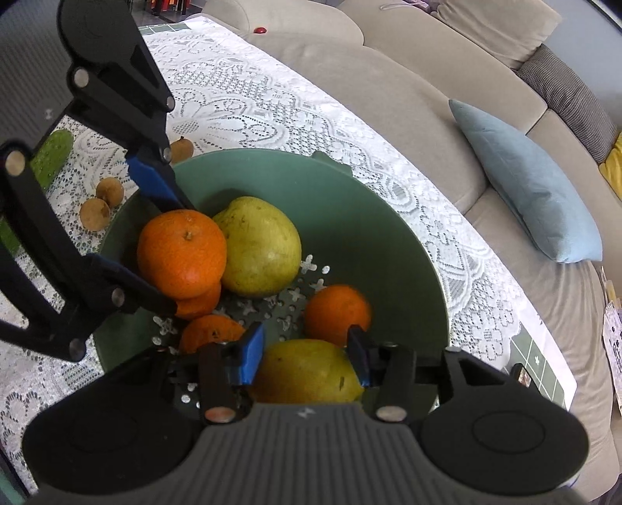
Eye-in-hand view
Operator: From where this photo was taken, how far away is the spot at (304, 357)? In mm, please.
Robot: It's about 148 millimeters away.
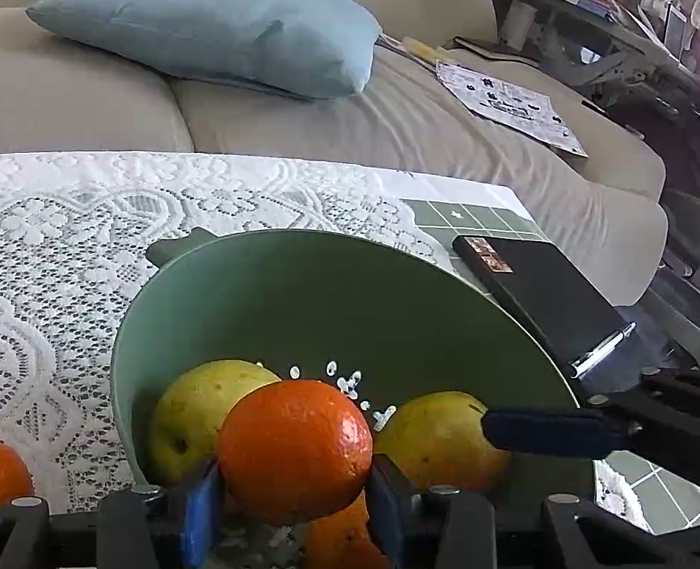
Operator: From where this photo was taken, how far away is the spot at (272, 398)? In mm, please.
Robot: It's about 142 millimeters away.
